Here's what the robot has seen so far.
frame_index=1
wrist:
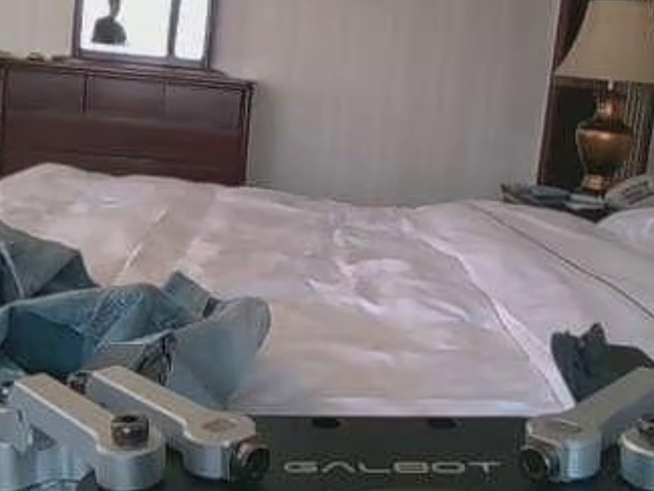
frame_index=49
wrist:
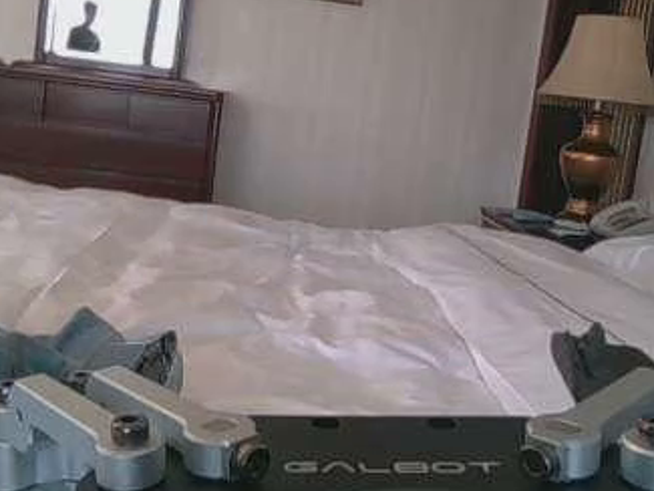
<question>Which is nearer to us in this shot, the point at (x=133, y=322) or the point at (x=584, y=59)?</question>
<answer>The point at (x=133, y=322) is closer.</answer>
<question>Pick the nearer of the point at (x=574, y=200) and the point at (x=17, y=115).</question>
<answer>The point at (x=574, y=200) is closer to the camera.</answer>
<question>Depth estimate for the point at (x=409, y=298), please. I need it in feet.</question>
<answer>4.4 feet from the camera.</answer>
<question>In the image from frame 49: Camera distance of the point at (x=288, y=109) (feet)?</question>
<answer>It's about 12.9 feet away.</answer>
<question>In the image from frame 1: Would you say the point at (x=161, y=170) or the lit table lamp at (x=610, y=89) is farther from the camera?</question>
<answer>It would be the point at (x=161, y=170).</answer>
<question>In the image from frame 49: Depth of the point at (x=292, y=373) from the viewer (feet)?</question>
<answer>Depth: 3.3 feet.</answer>
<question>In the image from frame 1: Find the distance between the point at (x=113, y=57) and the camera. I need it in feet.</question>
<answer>About 12.9 feet from the camera.</answer>
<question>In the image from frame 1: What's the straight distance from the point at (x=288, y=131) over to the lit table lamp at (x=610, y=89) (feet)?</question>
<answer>Best guess: 5.7 feet.</answer>
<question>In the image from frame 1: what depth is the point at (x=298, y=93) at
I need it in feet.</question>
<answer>Roughly 13.4 feet from the viewpoint.</answer>
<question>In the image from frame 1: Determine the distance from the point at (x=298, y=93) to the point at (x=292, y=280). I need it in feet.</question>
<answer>Looks like 9.4 feet.</answer>
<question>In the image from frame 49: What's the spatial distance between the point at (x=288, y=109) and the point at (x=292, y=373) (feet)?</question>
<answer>Looks like 10.0 feet.</answer>
